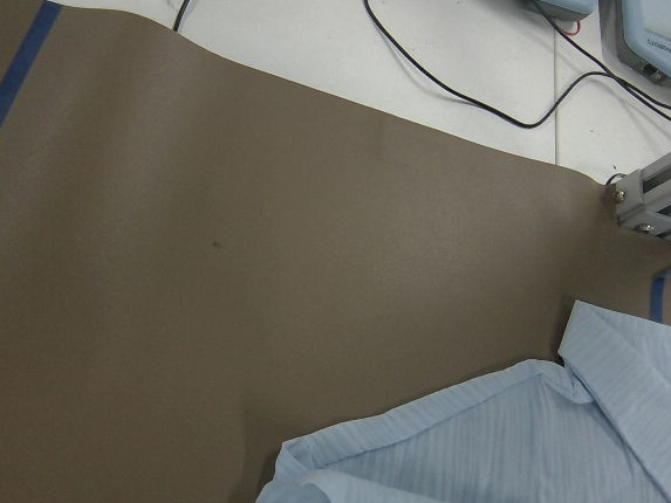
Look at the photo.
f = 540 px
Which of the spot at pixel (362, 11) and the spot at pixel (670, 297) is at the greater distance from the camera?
spot at pixel (362, 11)
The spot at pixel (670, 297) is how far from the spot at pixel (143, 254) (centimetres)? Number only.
32.7
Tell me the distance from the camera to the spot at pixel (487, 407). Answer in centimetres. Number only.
28.9
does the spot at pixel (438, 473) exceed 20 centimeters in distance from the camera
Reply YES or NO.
YES.
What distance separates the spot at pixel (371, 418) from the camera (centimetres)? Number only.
27.0
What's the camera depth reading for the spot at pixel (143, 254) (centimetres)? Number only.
26.5
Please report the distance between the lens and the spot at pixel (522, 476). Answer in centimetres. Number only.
28.1
